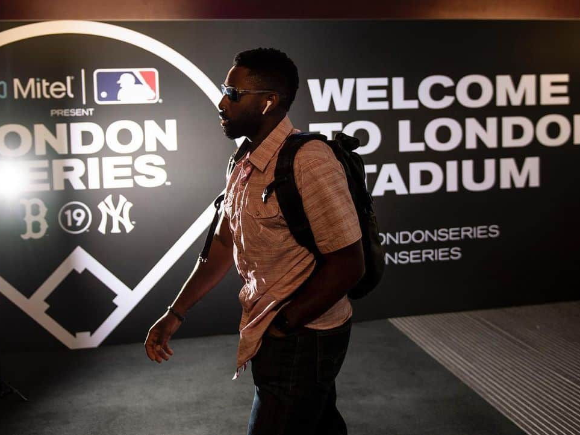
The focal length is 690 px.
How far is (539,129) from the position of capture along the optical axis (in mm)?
5121

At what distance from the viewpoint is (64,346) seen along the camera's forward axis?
14.8 feet

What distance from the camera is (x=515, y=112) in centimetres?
507

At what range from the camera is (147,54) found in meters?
4.45

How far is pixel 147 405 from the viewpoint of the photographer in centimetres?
357

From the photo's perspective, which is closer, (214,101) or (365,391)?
(365,391)

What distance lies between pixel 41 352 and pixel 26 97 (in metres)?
1.64

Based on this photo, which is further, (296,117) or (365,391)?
(296,117)

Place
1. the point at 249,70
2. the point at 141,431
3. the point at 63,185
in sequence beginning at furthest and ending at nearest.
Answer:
the point at 63,185 → the point at 141,431 → the point at 249,70

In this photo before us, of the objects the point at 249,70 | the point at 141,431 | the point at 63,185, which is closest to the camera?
the point at 249,70

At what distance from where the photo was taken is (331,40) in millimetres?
4704

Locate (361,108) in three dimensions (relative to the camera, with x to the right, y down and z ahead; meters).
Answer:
(0.50, -0.76, 4.80)

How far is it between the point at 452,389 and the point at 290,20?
2.58m

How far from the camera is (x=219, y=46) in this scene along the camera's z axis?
14.9 feet

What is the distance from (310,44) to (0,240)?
2.40 metres

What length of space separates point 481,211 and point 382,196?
79 centimetres

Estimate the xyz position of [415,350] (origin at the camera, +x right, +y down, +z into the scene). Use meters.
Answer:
(0.78, 0.83, 4.28)

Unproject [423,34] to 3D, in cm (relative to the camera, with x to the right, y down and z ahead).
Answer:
(94, -129, 486)

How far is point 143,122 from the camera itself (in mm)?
4488

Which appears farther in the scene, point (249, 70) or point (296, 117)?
point (296, 117)

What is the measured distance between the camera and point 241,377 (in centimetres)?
390

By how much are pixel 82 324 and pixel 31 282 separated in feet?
1.39

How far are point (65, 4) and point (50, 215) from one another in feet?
4.44
